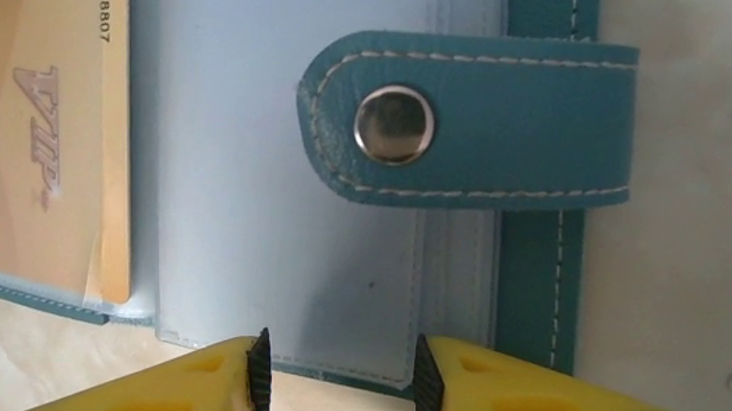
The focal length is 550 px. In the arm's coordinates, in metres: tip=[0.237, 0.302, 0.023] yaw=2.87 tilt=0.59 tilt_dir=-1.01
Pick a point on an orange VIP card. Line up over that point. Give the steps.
Orange VIP card: pixel (46, 95)
Spot straight below the gripper: (354, 352)
Error right in the picture ≈ -0.074 m
Error up in the picture ≈ 0.047 m
Picture right, in the arm's axes = (cos(yaw), sin(yaw)) = (cos(2.87), sin(2.87)) = (-0.963, 0.268)
Picture up, in the arm's axes = (-sin(yaw), cos(yaw)) = (-0.268, -0.963)
Move = error right × picture right + error up × picture up = -0.074 × (-0.963, 0.268) + 0.047 × (-0.268, -0.963) = (0.059, -0.065) m
Target = tip + move = (0.237, 0.302) + (0.059, -0.065) = (0.296, 0.237) m
Distance to move = √(0.059² + (-0.065)²) = 0.088 m
Lined up to begin with (within 0.02 m)? 0.088 ≥ 0.02, so no
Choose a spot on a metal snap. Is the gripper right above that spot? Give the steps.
Metal snap: pixel (395, 124)
Spot straight below the gripper: (354, 352)
Error right in the picture ≈ 0.015 m
Error up in the picture ≈ 0.040 m
Picture right, in the arm's axes = (cos(yaw), sin(yaw)) = (cos(2.87), sin(2.87)) = (-0.963, 0.268)
Picture up, in the arm's axes = (-sin(yaw), cos(yaw)) = (-0.268, -0.963)
Move = error right × picture right + error up × picture up = 0.015 × (-0.963, 0.268) + 0.040 × (-0.268, -0.963) = (-0.025, -0.034) m
Target = tip + move = (0.237, 0.302) + (-0.025, -0.034) = (0.212, 0.268) m
Distance to move = √((-0.025)² + (-0.034)²) = 0.042 m
Lined up (within 0.02 m)? 0.042 ≥ 0.02, so no
